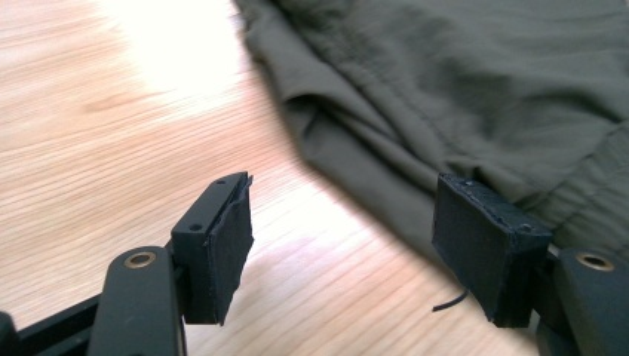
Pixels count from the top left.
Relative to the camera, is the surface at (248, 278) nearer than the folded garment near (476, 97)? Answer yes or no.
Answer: yes
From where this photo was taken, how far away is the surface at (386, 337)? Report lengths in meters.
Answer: 0.126 m
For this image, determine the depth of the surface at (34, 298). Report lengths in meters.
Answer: 0.118 m
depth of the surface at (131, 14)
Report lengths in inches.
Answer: 7.9 in
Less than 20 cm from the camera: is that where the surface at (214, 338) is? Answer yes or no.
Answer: yes
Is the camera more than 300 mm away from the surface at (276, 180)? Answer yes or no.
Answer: no
